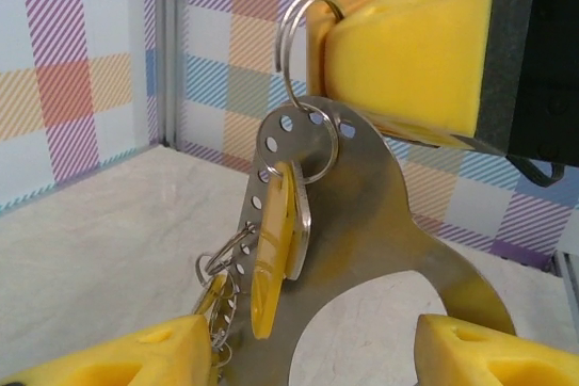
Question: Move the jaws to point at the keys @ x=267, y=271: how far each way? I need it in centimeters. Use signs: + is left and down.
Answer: [+1.0, -1.1]

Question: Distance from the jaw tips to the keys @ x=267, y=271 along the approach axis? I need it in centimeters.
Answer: 1.0

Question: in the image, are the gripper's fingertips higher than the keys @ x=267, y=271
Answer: no

